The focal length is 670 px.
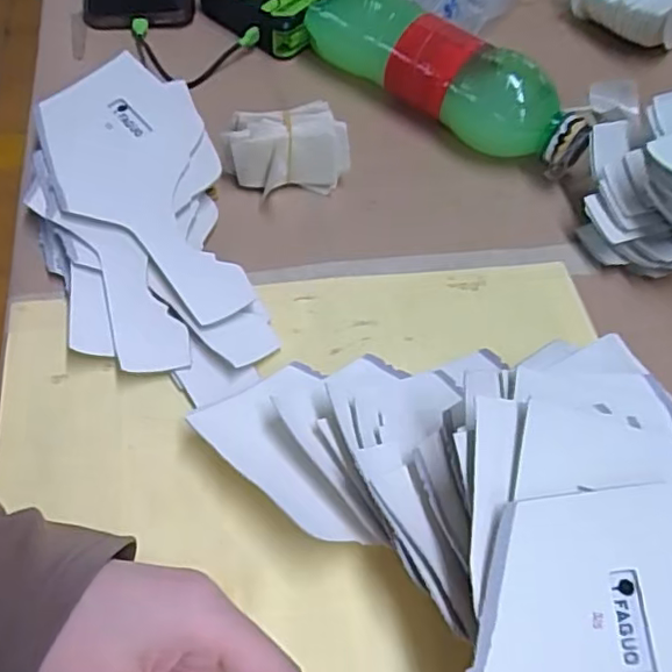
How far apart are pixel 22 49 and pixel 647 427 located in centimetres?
166.2

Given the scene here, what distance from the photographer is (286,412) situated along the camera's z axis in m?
0.323

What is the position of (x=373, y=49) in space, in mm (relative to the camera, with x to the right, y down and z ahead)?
(25, -192, 460)

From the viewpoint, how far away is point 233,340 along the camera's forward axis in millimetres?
347

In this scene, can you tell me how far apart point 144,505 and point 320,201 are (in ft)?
0.701

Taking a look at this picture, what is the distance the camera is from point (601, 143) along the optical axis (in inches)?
15.82

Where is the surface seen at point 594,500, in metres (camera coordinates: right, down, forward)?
(0.095, 0.061, 0.249)

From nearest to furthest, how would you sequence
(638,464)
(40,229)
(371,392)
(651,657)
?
1. (651,657)
2. (638,464)
3. (371,392)
4. (40,229)

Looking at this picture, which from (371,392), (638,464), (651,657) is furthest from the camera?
(371,392)

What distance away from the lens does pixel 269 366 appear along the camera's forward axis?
352 mm

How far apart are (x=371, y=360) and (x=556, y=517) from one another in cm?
13.2

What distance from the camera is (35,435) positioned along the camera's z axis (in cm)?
32.1

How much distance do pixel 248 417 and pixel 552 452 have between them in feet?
0.462

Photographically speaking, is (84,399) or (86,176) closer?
(84,399)

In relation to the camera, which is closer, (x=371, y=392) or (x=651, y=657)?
(x=651, y=657)

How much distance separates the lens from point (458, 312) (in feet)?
1.256

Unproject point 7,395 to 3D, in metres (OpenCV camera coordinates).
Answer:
(-0.165, 0.030, 0.330)

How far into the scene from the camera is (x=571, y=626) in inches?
9.18

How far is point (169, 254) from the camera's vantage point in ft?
1.195

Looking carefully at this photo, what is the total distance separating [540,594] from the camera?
0.234 m

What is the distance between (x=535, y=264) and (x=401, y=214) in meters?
0.087

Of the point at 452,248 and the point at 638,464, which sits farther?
the point at 452,248

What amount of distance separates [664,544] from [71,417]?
0.873 ft
